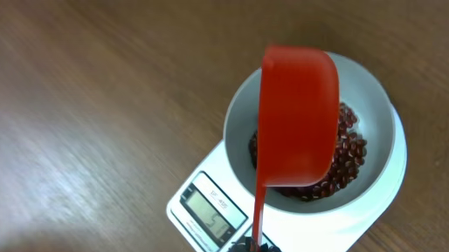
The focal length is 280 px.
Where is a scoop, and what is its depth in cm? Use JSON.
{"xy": [298, 98], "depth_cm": 9.7}
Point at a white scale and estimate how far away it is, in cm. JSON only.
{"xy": [210, 203], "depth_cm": 27.7}
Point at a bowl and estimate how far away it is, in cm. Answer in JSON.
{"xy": [364, 97], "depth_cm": 21.5}
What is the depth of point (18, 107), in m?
0.395
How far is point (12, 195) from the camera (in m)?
0.364
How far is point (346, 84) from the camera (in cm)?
22.2
